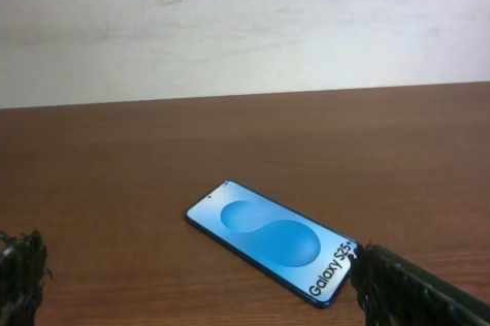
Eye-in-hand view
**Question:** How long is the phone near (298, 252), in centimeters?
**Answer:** 15.7 cm

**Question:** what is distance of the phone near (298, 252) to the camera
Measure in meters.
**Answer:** 0.296 m

